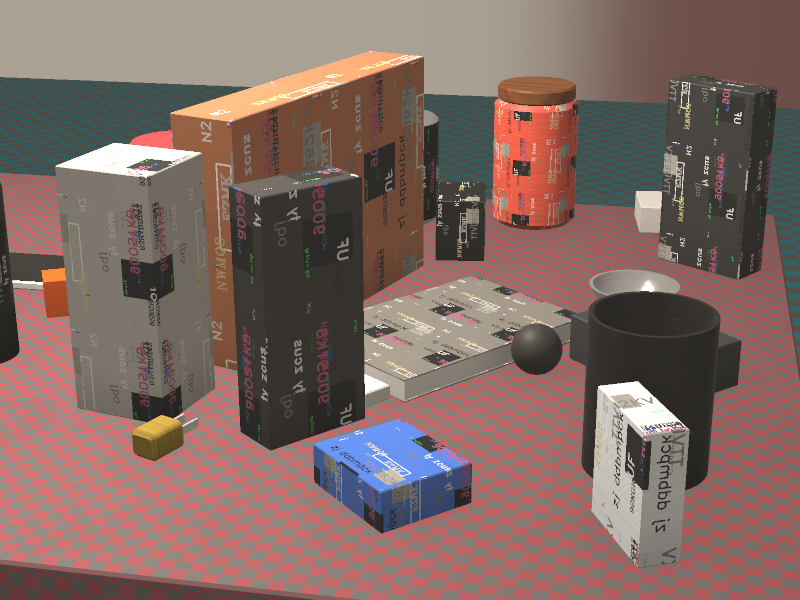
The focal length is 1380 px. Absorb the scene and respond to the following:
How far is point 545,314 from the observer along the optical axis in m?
1.14

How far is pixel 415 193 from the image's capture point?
4.189ft

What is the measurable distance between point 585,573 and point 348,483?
16.0 cm

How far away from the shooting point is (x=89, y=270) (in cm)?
97.1

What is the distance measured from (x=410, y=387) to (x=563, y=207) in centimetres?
45.0

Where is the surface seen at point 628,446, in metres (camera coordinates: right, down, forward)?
(0.133, 0.085, 0.803)

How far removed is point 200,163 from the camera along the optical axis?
0.99 m

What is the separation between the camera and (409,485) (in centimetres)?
84.7

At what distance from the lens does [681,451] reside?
0.79 m

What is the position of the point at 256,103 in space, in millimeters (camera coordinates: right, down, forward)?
(-110, -151, 1064)

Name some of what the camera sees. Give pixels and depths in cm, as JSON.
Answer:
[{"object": "ball", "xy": [536, 349], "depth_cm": 105.0}]

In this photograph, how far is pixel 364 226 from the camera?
120.5cm

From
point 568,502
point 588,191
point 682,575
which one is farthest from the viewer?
point 588,191

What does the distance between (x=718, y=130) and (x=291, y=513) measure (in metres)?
0.59

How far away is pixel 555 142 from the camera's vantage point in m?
1.39

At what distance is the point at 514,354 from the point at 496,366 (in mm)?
28

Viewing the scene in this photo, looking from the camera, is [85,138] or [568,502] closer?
[568,502]

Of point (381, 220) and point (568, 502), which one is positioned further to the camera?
point (381, 220)
